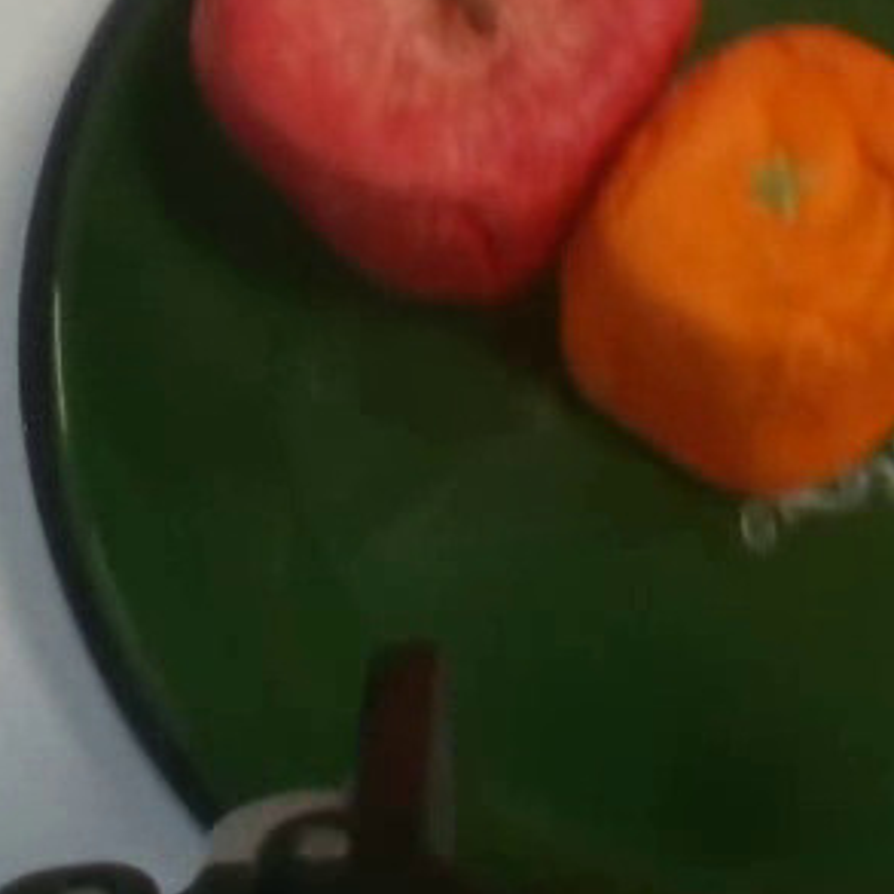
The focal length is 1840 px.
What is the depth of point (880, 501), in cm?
29.0
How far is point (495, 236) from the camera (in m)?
0.264
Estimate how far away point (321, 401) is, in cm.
29.3
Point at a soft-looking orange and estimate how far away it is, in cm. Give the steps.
Pixel: (767, 266)
Edge pixels: (667, 454), (891, 58)
Apparent size = √((891 - 667)² + (454 - 58)²) = 455 px
Actual size ≈ 6.8 cm
Depth = focal length · actual size / apparent size = 1840 · 6.8 / 455 = 27.5 cm
